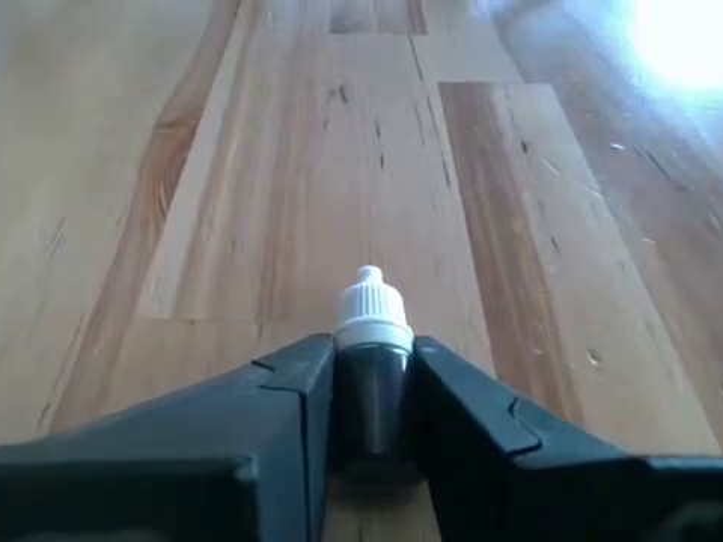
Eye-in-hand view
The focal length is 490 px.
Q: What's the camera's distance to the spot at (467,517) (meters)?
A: 0.072
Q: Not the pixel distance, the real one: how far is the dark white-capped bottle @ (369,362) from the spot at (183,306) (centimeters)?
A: 5.6
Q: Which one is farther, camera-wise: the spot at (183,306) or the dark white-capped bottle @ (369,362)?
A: spot at (183,306)
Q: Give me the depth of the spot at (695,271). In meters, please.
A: 0.140
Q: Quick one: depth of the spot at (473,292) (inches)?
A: 5.1
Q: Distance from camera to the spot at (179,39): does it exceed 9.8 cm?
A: yes
